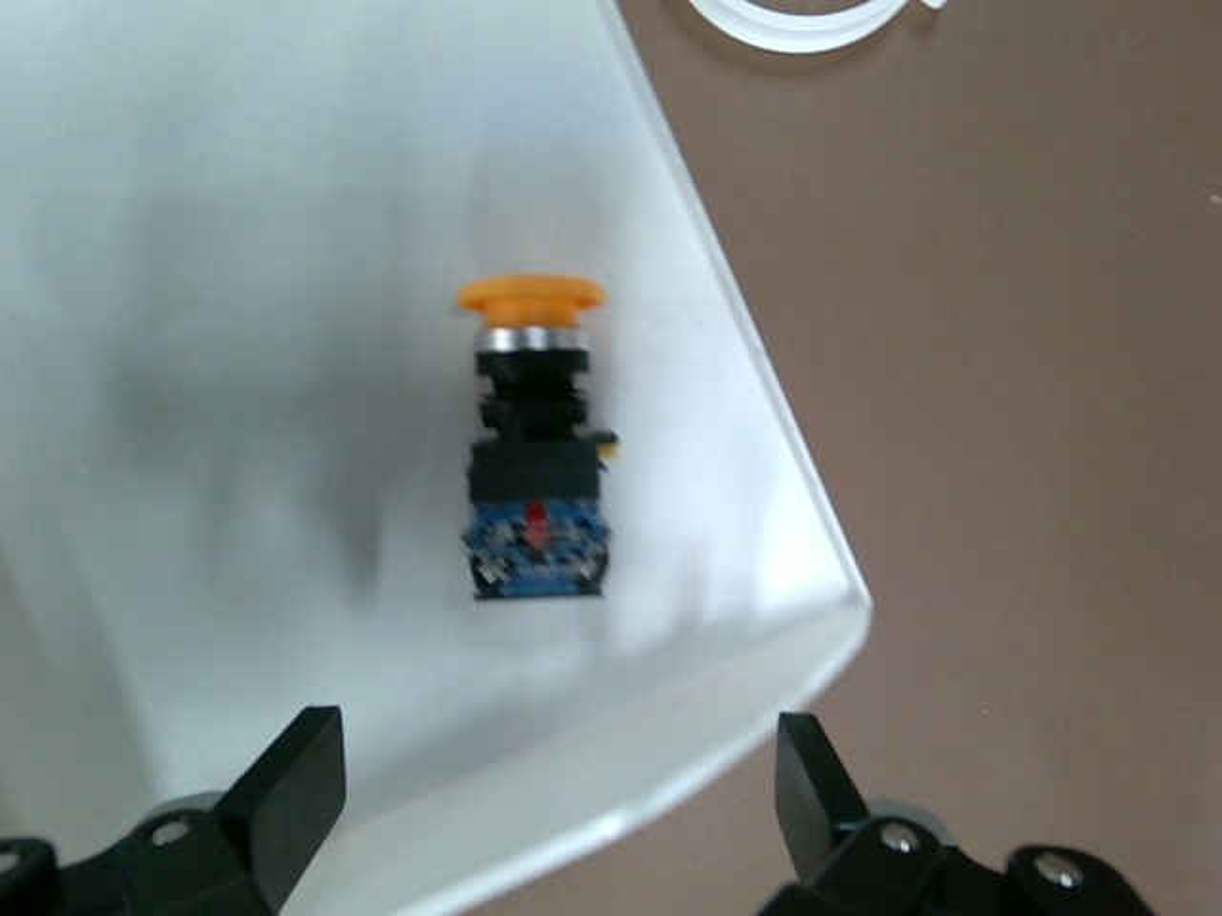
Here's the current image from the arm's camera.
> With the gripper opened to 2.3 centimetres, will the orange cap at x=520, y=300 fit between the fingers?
yes
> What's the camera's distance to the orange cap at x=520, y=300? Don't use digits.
nineteen centimetres
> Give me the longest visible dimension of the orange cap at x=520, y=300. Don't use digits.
four centimetres
